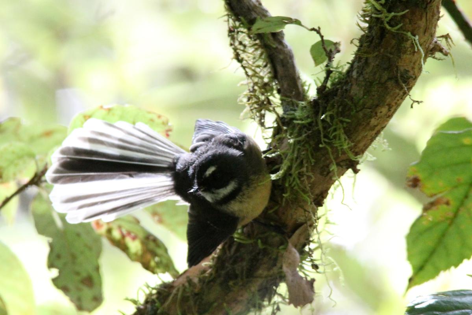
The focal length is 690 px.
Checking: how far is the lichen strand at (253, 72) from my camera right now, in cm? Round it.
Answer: Around 38 cm.
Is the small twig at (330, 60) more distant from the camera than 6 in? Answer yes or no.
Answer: yes
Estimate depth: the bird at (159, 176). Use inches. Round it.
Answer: I'd estimate 16 in.
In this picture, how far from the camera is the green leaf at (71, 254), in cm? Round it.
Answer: The depth is 39 cm.
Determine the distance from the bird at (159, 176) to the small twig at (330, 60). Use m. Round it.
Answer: approx 0.13 m
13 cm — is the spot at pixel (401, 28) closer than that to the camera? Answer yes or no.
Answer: no
